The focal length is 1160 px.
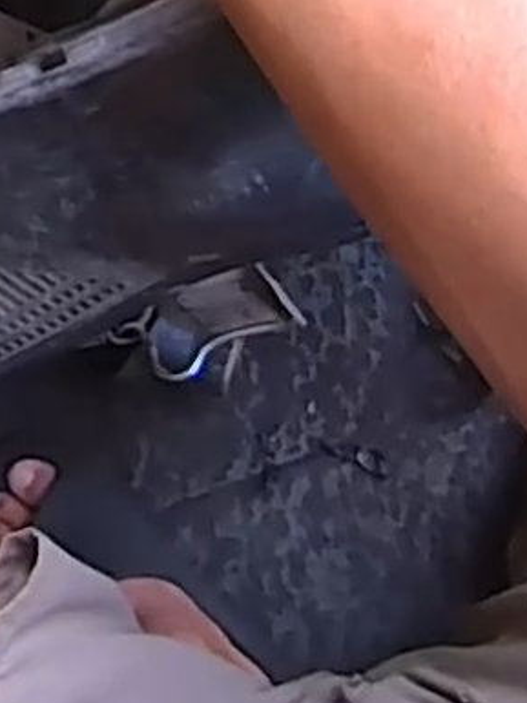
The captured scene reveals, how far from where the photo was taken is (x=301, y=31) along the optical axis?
0.823ft

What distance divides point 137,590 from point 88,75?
0.453 meters

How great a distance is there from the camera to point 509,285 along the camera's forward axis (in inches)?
9.71

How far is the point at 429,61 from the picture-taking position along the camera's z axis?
0.238 metres

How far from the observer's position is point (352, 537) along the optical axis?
2.586 ft

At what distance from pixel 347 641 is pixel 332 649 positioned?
0.011 meters

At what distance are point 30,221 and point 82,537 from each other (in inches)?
14.64

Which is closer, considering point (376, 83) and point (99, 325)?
point (376, 83)

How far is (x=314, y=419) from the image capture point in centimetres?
79.1

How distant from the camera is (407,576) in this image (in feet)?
2.581

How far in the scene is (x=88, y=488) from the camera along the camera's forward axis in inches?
31.70

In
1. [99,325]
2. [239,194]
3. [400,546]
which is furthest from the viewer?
[400,546]

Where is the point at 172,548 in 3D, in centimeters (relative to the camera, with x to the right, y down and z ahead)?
(-6.3, 13.6, 80.1)

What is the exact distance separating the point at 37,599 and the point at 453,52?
1.037 ft

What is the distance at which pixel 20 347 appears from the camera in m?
0.508

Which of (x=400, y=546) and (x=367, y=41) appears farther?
(x=400, y=546)

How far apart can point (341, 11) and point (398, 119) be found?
0.026m

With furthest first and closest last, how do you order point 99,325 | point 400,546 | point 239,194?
point 400,546 > point 99,325 > point 239,194

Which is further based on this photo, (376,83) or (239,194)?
(239,194)

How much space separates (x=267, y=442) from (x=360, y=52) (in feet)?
1.846

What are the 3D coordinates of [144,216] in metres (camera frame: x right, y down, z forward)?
(-0.047, -0.053, 0.454)

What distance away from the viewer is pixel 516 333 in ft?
0.832

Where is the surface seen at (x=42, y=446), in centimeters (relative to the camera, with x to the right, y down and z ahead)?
(-15.5, 6.6, 80.8)
